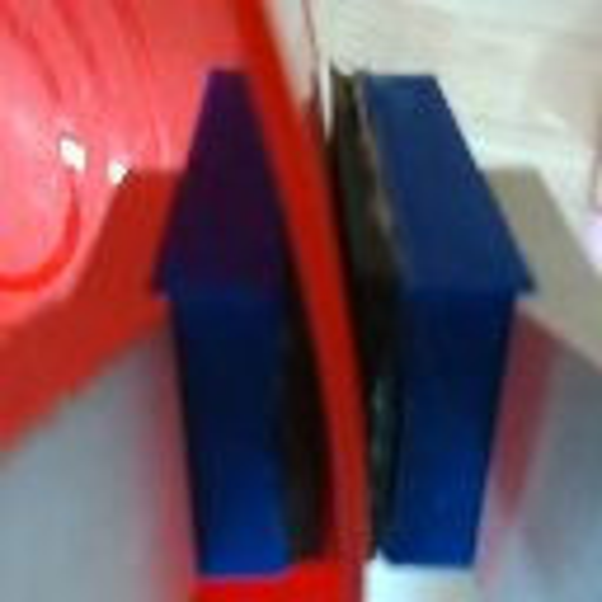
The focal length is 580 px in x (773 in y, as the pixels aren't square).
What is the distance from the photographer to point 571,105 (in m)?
0.332

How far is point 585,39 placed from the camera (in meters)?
0.314
